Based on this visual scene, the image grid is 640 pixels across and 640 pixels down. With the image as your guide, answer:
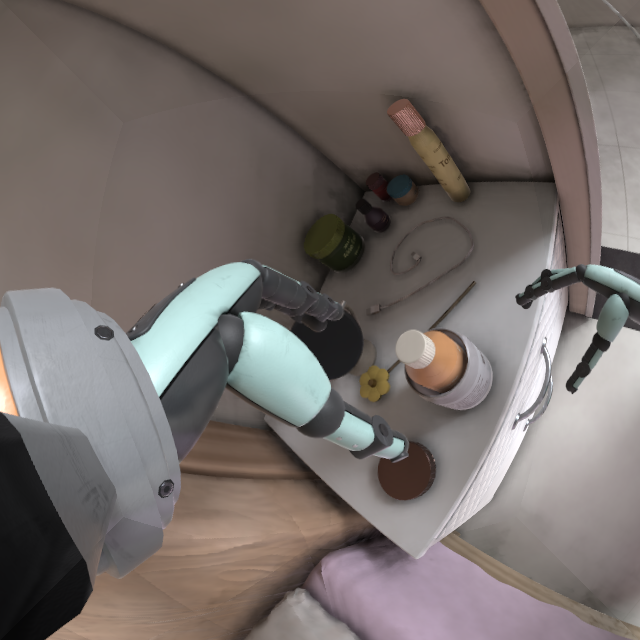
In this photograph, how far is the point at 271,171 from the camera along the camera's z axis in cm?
50.5

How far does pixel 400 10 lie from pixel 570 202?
0.342 metres

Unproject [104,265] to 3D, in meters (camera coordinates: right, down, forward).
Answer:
(-0.345, -0.087, 0.372)

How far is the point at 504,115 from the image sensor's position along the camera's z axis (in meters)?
0.261

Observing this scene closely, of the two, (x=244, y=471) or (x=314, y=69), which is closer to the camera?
(x=314, y=69)

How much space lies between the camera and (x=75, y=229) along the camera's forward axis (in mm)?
328

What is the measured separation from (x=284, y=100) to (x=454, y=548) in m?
0.982

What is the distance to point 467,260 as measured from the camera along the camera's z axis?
1.274 ft

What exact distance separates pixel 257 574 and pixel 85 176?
26.43 inches

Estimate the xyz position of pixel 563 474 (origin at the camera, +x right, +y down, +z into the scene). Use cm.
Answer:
(58.5, 37.1, 45.5)

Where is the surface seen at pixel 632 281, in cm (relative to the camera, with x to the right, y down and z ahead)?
(25.1, -3.1, 13.5)

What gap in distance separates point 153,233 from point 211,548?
0.467 m

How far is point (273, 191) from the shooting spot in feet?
1.701

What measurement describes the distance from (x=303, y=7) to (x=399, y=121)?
20.6 centimetres

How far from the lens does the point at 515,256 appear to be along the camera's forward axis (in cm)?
33.1

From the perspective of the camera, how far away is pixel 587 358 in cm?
17.1

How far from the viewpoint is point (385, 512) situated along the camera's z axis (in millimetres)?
336

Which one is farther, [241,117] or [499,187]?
[241,117]

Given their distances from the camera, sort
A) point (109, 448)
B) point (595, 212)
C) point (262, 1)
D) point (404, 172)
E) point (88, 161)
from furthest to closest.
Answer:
1. point (404, 172)
2. point (88, 161)
3. point (595, 212)
4. point (262, 1)
5. point (109, 448)

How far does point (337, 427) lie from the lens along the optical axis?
92 millimetres

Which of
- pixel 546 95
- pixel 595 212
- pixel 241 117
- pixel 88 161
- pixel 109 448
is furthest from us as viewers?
pixel 241 117

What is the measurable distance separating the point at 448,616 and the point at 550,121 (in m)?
0.664
